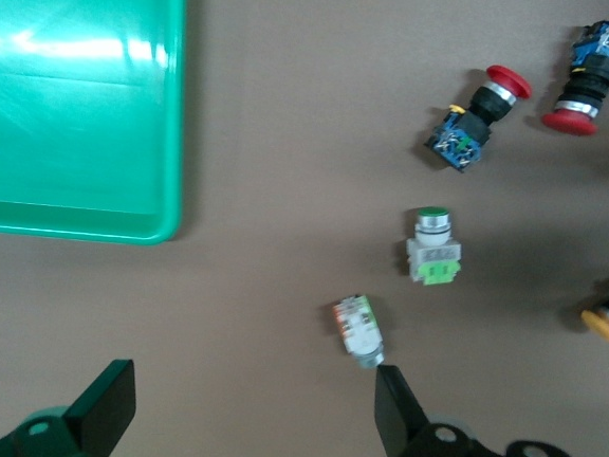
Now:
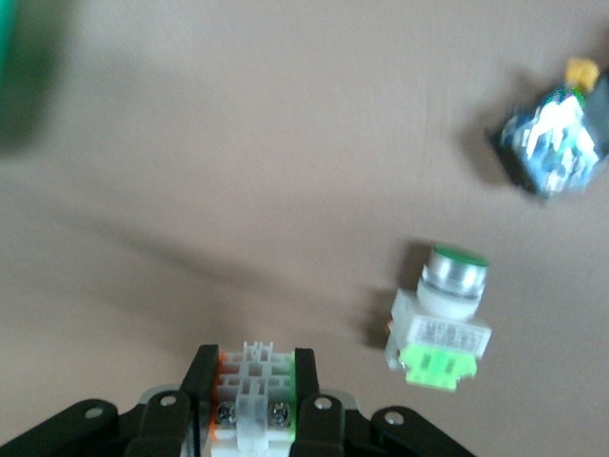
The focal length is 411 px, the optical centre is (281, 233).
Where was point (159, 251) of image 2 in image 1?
[273, 260]
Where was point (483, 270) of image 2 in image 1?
[446, 215]
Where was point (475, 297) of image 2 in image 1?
[446, 231]
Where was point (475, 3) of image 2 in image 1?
[396, 85]
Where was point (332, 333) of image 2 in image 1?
[379, 274]
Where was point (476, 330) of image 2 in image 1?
[452, 247]
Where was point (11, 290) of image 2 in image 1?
[201, 306]
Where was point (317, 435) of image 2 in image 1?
on the gripper
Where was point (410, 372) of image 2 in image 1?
[426, 280]
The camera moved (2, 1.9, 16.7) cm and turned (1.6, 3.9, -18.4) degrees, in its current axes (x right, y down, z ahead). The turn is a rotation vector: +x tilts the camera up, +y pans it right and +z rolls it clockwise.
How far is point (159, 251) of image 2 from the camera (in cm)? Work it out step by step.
In image 1: (273, 260)
Lens distortion: small
Without the rotation = (273, 260) rotated by (-1.6, -3.9, 18.4) degrees = (235, 263)
Shift in x = 235 - 159 = 76 px
Pixels from centre = 235 - 281 = -46 px
Depth = (focal length * move right - pixels from centre * move ahead) / shift = (411 * 2 - (-46) * 16.7) / 76 = (822 - (-768.2)) / 76 = 1590.2 / 76 = 20.9 cm
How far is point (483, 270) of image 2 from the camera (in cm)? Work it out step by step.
In image 1: (446, 215)
Lens distortion: small
Without the rotation = (446, 215) rotated by (-1.6, -3.9, 18.4) degrees = (410, 274)
Shift in x = 410 - 483 = -73 px
Pixels from centre = 410 - 281 = 129 px
Depth = (focal length * move right - pixels from centre * move ahead) / shift = (411 * 2 - 129 * 16.7) / (-73) = (822 - 2154.3) / (-73) = -1332.3 / (-73) = 18.3 cm
